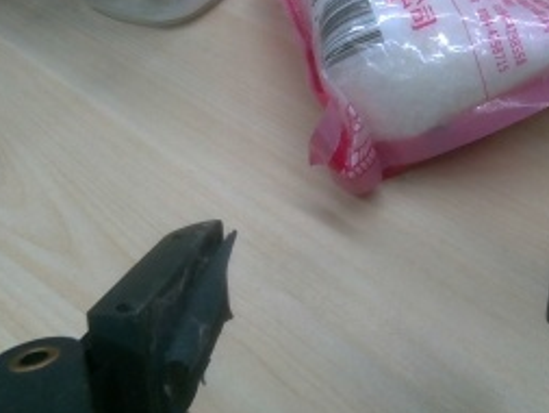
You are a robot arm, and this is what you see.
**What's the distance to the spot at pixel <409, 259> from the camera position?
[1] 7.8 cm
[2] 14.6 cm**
2

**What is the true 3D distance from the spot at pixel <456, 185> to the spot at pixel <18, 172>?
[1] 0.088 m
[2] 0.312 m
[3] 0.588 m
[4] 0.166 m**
4

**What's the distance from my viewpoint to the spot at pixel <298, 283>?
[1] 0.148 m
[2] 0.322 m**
1

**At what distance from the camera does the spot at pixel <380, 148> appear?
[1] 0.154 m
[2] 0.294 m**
1

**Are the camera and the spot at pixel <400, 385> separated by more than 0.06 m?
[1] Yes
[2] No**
1

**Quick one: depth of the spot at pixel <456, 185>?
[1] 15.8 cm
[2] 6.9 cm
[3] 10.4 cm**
1

